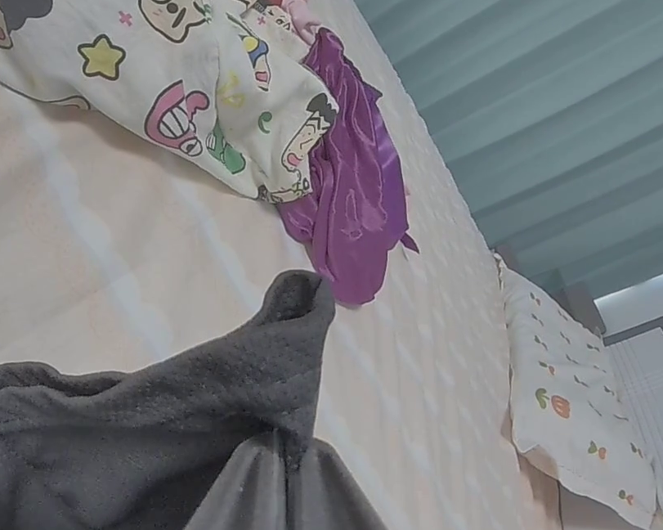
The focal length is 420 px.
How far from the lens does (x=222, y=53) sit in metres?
0.218

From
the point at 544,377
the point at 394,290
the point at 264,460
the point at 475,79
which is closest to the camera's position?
the point at 264,460

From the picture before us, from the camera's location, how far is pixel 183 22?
193mm

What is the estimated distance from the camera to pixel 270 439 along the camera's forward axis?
88 millimetres

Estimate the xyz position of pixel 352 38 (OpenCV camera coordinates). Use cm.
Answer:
(5.3, -47.5, 82.7)

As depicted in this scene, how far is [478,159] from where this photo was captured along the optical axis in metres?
1.494

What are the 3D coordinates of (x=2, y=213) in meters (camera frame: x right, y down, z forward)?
(-0.134, -0.019, 0.143)

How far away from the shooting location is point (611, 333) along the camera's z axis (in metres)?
1.313

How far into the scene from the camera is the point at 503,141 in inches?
56.79

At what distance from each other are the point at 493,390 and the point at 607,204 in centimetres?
110.1

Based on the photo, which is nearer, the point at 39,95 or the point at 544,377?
the point at 39,95

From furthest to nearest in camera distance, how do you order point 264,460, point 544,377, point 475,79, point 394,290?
1. point 475,79
2. point 544,377
3. point 394,290
4. point 264,460

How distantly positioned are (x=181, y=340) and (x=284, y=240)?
133 mm

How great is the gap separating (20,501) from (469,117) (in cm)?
157.8

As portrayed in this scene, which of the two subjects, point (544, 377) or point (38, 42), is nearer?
point (38, 42)

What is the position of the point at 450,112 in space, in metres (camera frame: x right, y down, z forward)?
(0.436, -0.539, 1.452)

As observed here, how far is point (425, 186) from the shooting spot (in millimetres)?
830

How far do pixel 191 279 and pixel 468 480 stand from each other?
1.401ft

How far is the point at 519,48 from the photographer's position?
129.2cm

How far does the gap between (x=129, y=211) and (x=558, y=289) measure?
5.680 feet

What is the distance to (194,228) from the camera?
241 mm

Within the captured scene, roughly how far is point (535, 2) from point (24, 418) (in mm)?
1641

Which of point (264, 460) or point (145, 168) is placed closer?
point (264, 460)
